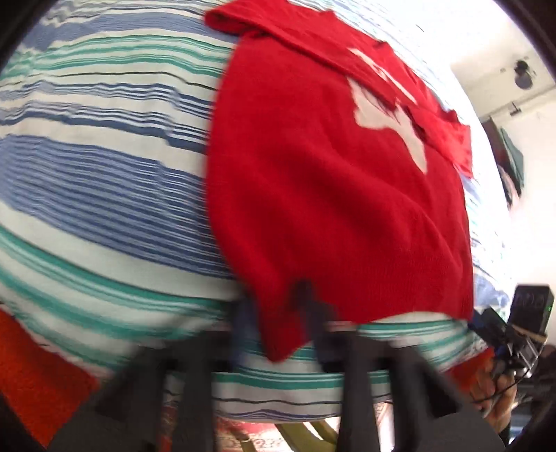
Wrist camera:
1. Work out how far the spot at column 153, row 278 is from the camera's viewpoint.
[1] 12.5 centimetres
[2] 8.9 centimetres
2
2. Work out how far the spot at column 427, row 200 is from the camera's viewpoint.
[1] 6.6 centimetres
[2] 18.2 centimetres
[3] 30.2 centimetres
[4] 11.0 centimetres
2
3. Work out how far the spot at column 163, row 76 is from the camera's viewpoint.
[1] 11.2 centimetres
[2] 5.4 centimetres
1
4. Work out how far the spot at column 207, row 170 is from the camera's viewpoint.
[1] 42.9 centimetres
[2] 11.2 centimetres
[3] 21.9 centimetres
2
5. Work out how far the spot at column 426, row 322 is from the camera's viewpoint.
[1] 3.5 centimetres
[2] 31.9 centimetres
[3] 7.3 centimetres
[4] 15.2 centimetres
4
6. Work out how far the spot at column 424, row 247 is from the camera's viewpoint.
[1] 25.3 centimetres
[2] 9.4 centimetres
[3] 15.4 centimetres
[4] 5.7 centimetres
3
